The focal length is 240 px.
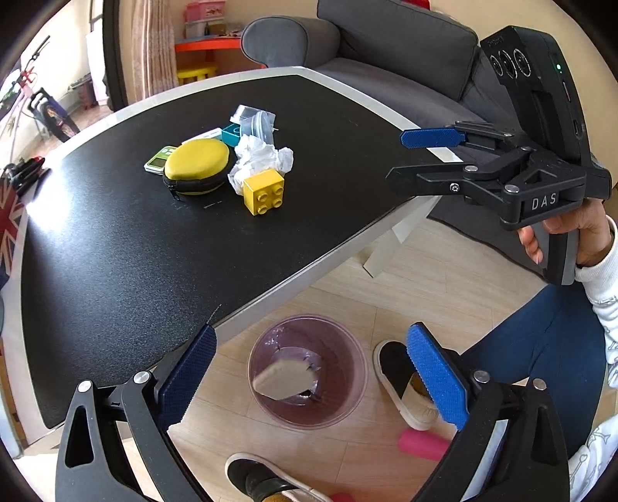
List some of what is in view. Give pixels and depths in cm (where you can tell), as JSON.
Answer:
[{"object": "yellow round case", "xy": [196, 166], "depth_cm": 19.3}, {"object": "grey sofa", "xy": [386, 58]}, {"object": "crumpled white tissue", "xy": [259, 159], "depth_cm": 20.1}, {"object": "black table", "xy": [115, 251], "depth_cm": 16.5}, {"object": "yellow toy brick", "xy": [263, 192], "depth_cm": 18.9}, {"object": "purple trash bin", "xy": [306, 373]}]

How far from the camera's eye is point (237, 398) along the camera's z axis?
49.4 cm

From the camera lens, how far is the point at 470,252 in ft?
2.900

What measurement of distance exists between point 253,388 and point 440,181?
0.378 metres

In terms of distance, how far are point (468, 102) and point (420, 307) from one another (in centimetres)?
106.5

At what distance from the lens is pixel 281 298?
19.4 centimetres

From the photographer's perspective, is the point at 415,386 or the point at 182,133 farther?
the point at 415,386

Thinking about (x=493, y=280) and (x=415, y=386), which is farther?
(x=493, y=280)

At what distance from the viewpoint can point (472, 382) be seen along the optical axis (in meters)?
0.061

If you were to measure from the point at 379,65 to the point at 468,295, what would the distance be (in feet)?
3.613

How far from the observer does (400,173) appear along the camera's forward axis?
11.7 cm

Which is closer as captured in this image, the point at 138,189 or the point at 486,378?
the point at 486,378

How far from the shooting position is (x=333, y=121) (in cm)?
33.4

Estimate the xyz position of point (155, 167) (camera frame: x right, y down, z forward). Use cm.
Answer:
(-18.1, -10.9, 21.5)

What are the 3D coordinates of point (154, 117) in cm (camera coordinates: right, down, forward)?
(-27.3, -25.0, 28.8)

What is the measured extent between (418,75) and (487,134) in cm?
109.5

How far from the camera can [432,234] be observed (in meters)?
0.883

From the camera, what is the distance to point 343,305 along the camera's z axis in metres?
0.670
